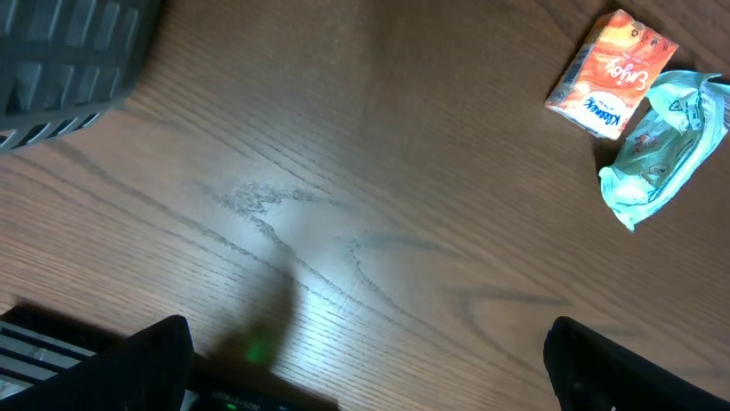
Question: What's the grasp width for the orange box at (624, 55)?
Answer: 5.4 cm

